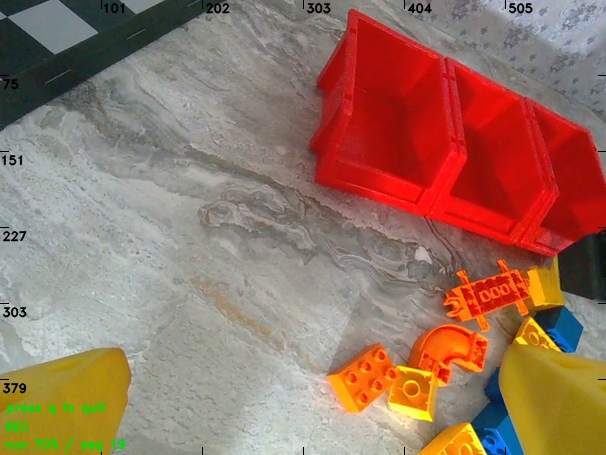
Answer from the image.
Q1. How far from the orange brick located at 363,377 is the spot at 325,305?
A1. 6.4 centimeters.

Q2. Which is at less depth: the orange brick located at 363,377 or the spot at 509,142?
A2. The orange brick located at 363,377.

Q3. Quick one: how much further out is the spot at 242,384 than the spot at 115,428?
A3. 17.5 centimeters.

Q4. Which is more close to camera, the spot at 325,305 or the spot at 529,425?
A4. The spot at 529,425.

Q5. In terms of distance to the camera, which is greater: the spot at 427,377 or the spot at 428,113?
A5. The spot at 428,113.

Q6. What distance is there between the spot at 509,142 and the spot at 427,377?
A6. 29.7 centimeters.

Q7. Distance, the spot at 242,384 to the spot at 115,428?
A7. 18.6 centimeters.

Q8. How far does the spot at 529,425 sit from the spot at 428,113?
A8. 35.6 centimeters.

